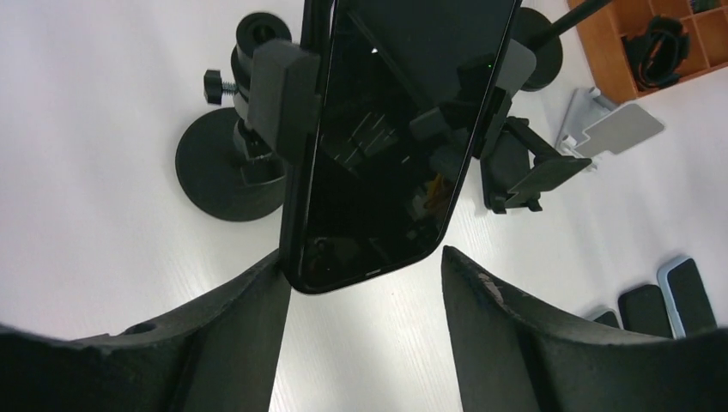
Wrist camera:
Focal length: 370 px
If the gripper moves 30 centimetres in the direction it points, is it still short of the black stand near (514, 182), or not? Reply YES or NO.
NO

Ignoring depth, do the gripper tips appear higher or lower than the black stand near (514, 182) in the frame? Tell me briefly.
In the frame, the gripper tips appear lower than the black stand near (514, 182).

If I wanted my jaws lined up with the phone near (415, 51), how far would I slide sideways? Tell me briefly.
Best guess: 1.6 centimetres to the right.

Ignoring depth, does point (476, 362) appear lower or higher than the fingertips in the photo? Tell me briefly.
In the photo, point (476, 362) appears lower than the fingertips.

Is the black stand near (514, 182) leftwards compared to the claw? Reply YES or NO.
NO

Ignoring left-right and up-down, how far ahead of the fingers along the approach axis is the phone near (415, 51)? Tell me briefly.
About 2.2 centimetres, forward only.

